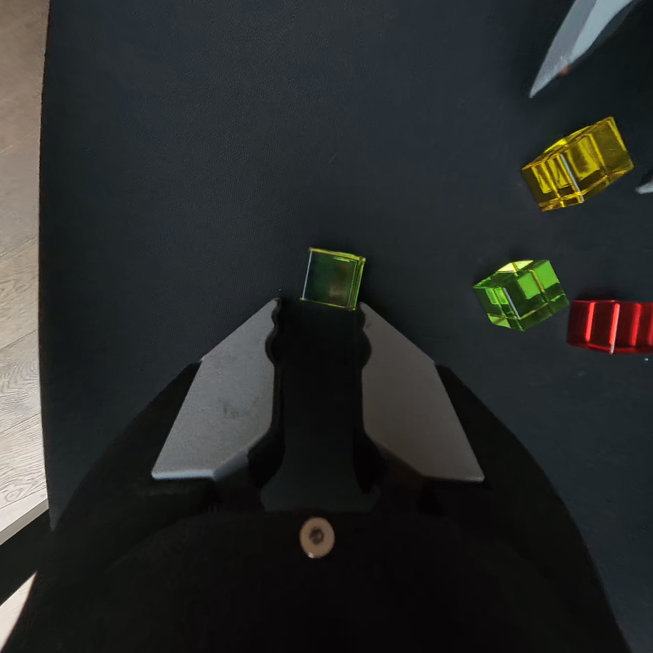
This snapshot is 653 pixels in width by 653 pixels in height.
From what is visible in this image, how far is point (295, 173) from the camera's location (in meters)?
0.146

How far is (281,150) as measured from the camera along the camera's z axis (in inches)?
5.69

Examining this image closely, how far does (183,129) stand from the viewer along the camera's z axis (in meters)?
0.143

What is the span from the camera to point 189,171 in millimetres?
146

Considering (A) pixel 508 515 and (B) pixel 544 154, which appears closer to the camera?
(A) pixel 508 515

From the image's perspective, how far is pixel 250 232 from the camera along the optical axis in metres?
0.150

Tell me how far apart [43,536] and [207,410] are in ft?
1.525

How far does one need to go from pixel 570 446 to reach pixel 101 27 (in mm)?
326

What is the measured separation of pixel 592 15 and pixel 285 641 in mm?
176

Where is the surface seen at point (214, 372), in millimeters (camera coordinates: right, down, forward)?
(-34, 14, 89)

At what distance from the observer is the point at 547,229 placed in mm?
156

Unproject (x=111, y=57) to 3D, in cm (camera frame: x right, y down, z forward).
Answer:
(-10.2, -12.7, 14.0)

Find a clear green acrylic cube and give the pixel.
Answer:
(333, 279)

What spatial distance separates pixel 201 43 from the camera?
5.41 inches

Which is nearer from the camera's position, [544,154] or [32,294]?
[544,154]

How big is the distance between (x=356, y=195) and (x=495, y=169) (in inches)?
2.74

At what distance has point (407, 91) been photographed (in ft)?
0.464

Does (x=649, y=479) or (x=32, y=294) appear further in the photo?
(x=32, y=294)

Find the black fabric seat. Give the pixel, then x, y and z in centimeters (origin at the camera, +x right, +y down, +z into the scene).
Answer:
(196, 151), at (-6.4, -8.6, 14.5)
